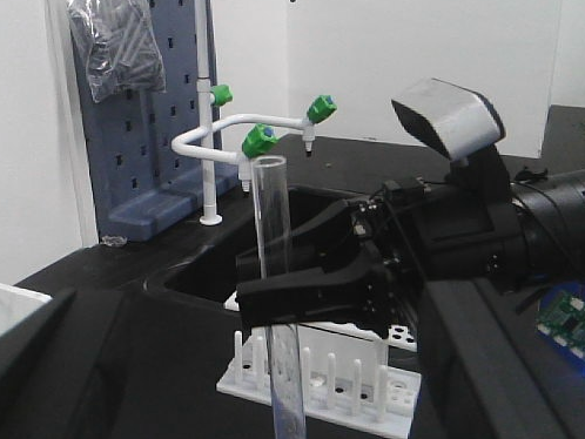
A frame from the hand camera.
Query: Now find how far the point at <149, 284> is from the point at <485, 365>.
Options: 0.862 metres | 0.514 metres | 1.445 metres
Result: 0.862 metres
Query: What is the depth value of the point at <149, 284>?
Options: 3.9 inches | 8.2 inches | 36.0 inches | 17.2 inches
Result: 36.0 inches
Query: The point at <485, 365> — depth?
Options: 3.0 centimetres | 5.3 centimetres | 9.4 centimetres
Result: 9.4 centimetres
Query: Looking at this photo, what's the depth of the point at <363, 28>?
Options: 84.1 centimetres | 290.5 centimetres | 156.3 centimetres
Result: 156.3 centimetres
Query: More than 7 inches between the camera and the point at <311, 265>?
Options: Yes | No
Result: Yes
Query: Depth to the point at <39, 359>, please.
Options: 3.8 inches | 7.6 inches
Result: 3.8 inches
